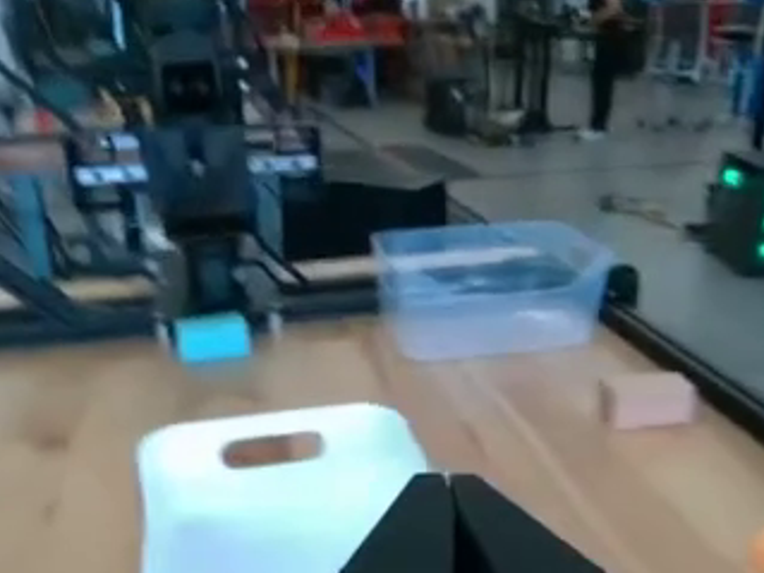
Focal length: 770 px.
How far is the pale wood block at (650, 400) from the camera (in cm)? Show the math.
Real size ≈ 7.2 cm
Edges: (599, 403), (695, 398)
Size in the image = √((695 − 599)² + (403 − 398)²) = 96 px
Depth = focal length × real size / size in the image = 770 × 7.2 / 96 = 57.8 cm
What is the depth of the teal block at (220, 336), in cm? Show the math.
Real size ≈ 6.9 cm
Edges: (173, 342), (249, 334)
Size in the image = √((249 − 173)² + (342 − 334)²) = 76 px
Depth = focal length × real size / size in the image = 770 × 6.9 / 76 = 69.9 cm
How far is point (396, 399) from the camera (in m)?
0.630
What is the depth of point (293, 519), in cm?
46.6
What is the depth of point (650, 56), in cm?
531.3
